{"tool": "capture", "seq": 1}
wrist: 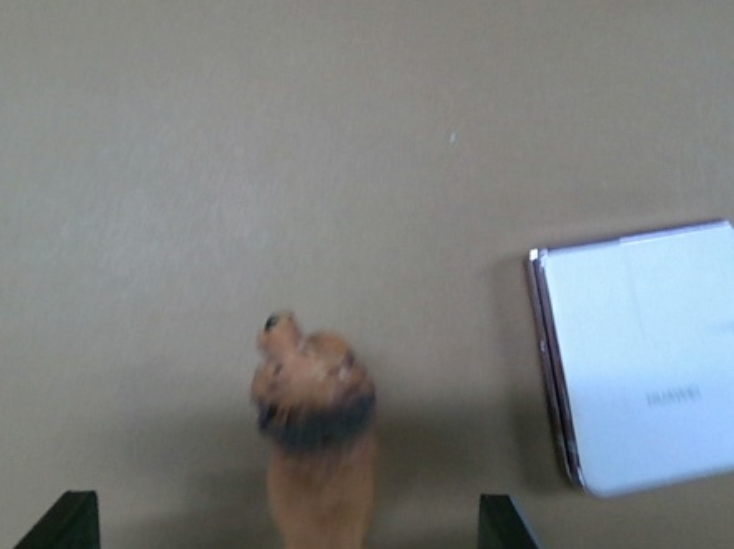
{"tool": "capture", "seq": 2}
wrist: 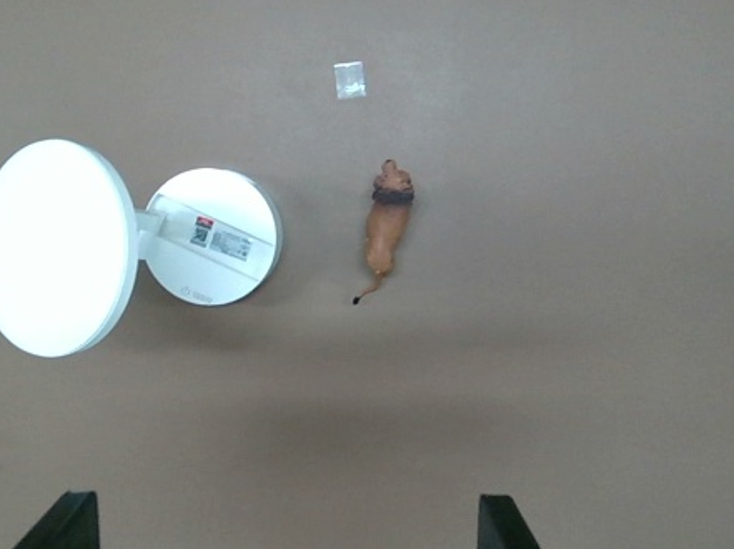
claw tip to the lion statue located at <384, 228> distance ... 365 mm
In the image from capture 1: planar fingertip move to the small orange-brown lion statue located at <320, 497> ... right by 7 mm and up by 1 mm
